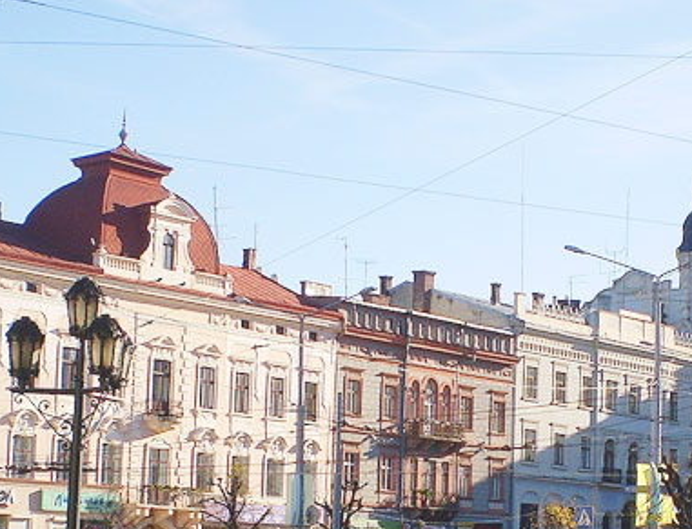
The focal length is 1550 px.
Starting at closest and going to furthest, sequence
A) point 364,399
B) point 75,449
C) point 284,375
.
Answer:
point 75,449 < point 284,375 < point 364,399

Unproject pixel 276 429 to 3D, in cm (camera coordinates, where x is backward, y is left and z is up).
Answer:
(-5456, 244, -584)

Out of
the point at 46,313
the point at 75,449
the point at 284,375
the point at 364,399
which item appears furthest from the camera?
the point at 364,399

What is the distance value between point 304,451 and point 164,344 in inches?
489

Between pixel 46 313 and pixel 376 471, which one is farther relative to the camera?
pixel 376 471

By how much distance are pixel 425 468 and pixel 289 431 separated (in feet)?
51.2

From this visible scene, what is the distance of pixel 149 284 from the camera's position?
1570 inches

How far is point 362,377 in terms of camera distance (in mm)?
65911

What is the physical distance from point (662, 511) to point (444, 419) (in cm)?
2867

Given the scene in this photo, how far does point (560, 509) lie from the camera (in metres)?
72.3

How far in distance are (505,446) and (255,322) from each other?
24.0 meters

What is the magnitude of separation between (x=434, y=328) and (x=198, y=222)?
2971 centimetres

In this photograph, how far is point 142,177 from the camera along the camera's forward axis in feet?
116

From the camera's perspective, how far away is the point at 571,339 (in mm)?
75710

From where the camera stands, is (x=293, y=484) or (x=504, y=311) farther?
(x=504, y=311)

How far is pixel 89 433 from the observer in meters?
41.7

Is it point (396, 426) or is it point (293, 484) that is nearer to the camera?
point (293, 484)

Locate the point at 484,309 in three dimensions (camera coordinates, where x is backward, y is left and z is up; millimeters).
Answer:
(-75177, -6708, -2212)

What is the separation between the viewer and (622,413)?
256ft

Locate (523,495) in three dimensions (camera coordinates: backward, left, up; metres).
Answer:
(-73.83, -8.57, -11.10)

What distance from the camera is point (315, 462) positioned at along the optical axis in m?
58.4

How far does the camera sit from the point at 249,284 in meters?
54.4

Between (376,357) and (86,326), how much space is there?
51.8m
